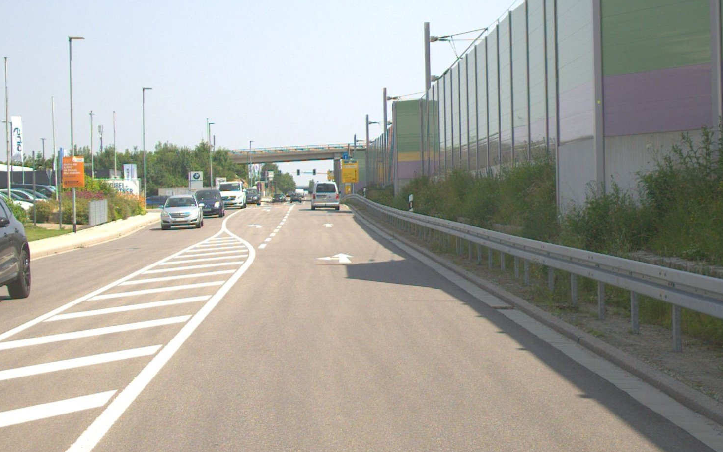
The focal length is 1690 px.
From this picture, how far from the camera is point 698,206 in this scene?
24476mm

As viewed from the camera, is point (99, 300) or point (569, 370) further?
point (99, 300)

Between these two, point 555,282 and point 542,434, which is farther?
point 555,282

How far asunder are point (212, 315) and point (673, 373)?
7.74 m

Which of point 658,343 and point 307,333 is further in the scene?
point 307,333

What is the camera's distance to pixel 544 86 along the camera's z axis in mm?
47915

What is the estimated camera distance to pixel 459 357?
50.8ft

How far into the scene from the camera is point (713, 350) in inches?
613

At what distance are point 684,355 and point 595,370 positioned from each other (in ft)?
4.07

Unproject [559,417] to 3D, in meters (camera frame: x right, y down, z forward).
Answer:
(1.33, 1.28, 11.38)

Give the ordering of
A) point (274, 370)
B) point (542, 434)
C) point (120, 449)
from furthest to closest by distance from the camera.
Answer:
point (274, 370)
point (542, 434)
point (120, 449)

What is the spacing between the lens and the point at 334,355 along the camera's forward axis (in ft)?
50.8

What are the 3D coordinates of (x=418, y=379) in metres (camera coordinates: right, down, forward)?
(0.46, 1.23, 13.68)

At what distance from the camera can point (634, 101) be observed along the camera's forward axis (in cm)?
2824

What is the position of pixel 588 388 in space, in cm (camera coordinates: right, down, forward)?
(175, 124, 1303)

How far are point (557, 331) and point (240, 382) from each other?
20.1ft

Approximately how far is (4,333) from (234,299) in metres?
4.80

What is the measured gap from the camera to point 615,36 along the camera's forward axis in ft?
94.1

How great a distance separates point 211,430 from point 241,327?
768cm

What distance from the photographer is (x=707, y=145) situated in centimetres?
2642

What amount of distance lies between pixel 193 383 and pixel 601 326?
21.2 ft

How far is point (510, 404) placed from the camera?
1201cm

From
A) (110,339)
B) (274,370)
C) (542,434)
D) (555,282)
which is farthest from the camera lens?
(555,282)
